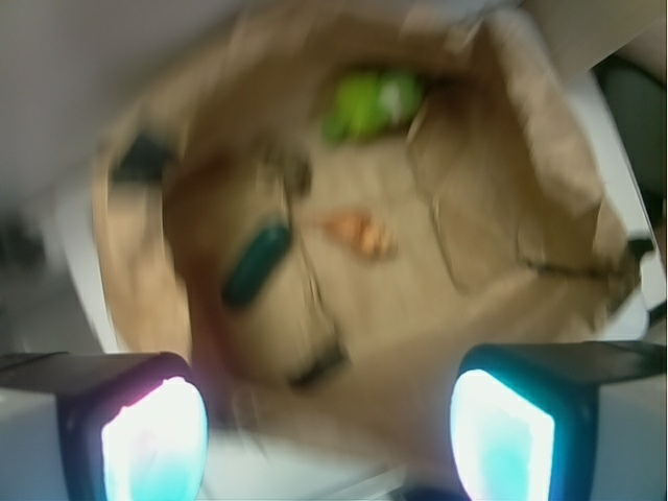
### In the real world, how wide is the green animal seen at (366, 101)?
4.3 centimeters

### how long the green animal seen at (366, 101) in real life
6.3 centimeters

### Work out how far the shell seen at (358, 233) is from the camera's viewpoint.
23.5 centimeters

